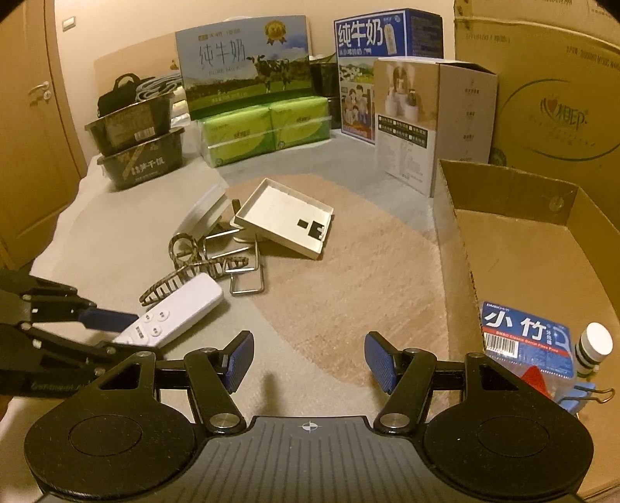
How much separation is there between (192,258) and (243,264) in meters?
0.05

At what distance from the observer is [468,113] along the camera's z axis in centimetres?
29.5

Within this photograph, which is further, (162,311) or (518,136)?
(518,136)

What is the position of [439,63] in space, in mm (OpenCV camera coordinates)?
(147, -231, 243)

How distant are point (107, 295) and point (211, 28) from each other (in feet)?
1.65

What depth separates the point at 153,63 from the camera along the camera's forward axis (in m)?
1.08

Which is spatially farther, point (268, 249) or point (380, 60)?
point (380, 60)

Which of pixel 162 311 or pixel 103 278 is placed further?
pixel 103 278

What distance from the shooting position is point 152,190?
472mm

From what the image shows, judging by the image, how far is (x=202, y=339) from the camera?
0.692 ft

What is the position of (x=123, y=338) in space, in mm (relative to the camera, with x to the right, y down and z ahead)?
(-150, 57, 195)

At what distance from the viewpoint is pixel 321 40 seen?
138.7 cm

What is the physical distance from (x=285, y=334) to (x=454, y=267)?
0.441ft

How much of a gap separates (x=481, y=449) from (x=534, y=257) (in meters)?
0.29

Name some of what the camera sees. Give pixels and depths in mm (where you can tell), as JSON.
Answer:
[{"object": "bent wire clip", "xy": [248, 271]}, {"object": "tan rug", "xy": [349, 286], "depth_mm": 242}, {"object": "cardboard box", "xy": [515, 186], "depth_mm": 274}, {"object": "blue binder clip", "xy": [581, 399]}, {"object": "small white-capped bottle", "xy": [595, 346]}, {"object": "shallow white tray", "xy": [287, 223], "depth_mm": 293}]

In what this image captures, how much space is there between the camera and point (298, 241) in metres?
0.28

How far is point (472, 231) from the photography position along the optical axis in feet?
0.93

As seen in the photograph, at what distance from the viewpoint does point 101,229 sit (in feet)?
1.25
